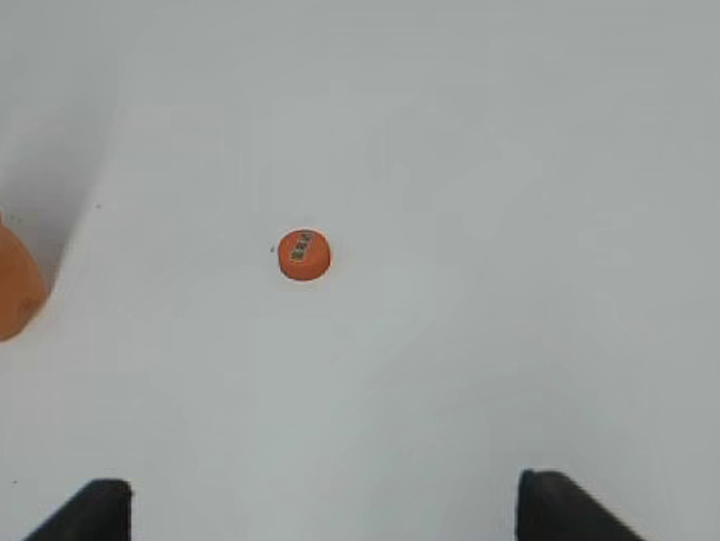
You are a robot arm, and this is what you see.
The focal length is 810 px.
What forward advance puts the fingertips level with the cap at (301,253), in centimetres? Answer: Around 33.2 centimetres to go.
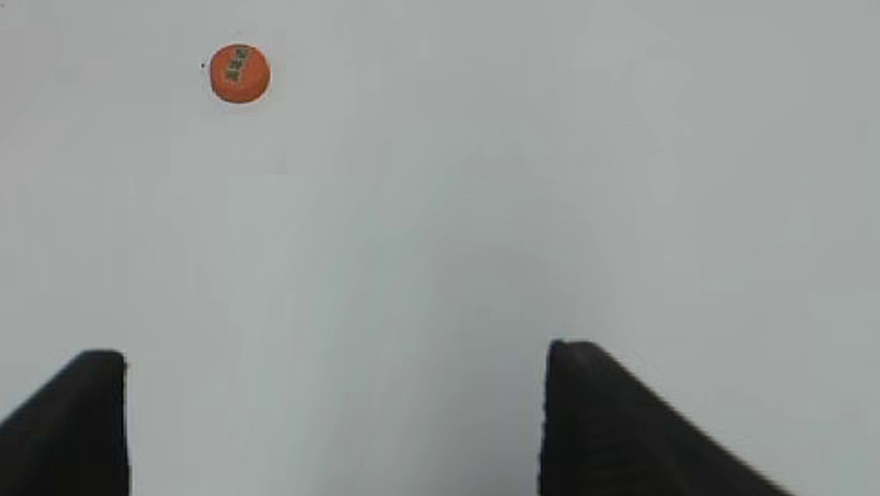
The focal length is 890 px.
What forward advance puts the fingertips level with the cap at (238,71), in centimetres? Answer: Around 33.2 centimetres to go.
